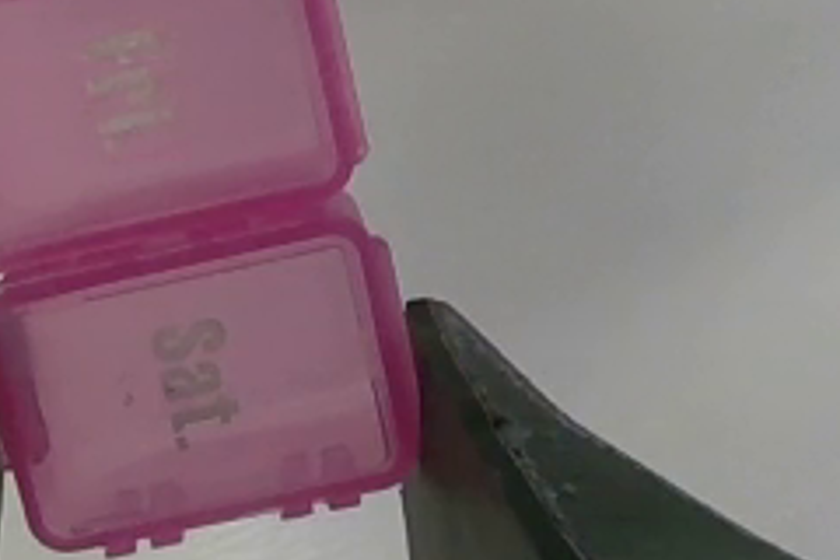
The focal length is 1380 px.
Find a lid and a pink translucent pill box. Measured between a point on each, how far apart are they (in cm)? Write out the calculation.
Lid: at (197, 386), depth ≈ 12.7 cm
Pink translucent pill box: at (134, 124), depth ≈ 12.3 cm
Offset across the image ≈ 2.5 cm
Depth offset = 12.7 - 12.3 = 0.4 cm
Total distance = √(offset across the image² + depth offset²) = √(2.5² + 0.4²) = 2.5 cm
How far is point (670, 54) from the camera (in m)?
0.318
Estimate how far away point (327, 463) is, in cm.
12.8
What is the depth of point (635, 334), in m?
0.319
